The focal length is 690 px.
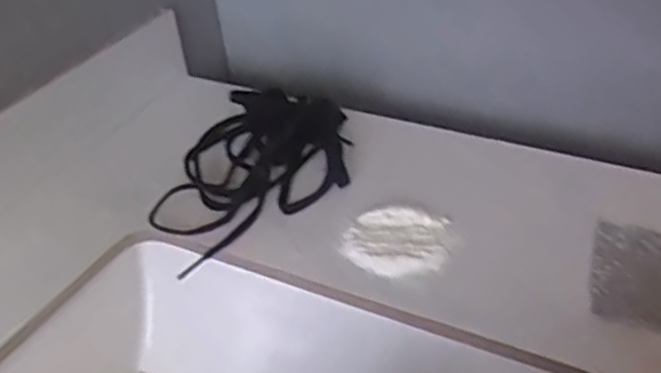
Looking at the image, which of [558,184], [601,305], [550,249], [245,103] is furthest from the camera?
[245,103]

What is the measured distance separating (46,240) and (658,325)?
352 mm

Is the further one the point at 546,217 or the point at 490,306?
the point at 546,217

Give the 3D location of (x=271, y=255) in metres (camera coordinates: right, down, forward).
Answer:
(-0.035, 0.041, 0.413)

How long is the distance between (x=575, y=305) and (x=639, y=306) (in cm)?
3.1

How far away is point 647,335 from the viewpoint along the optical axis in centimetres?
34.1

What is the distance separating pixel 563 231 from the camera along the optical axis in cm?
40.7

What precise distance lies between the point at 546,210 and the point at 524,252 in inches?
1.52

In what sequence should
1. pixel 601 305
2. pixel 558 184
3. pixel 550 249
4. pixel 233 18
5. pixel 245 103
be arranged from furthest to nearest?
pixel 233 18 → pixel 245 103 → pixel 558 184 → pixel 550 249 → pixel 601 305

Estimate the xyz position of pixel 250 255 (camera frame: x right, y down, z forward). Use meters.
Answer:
(-0.048, 0.041, 0.413)

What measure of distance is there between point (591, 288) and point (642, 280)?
0.028 meters

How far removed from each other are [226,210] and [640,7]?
44.1 centimetres

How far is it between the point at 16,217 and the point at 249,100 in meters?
0.188

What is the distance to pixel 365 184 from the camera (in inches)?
17.54

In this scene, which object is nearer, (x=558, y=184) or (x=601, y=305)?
(x=601, y=305)

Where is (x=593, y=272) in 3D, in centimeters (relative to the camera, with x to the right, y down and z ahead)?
(14.6, 4.8, 38.1)

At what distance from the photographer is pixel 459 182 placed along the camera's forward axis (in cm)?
44.8

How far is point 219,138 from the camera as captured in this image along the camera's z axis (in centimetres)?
48.1

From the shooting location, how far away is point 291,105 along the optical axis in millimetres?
527

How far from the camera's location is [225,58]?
25.39 inches

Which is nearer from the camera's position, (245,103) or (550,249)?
(550,249)

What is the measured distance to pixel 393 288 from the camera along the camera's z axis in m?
0.384

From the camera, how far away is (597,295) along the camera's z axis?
0.368 m
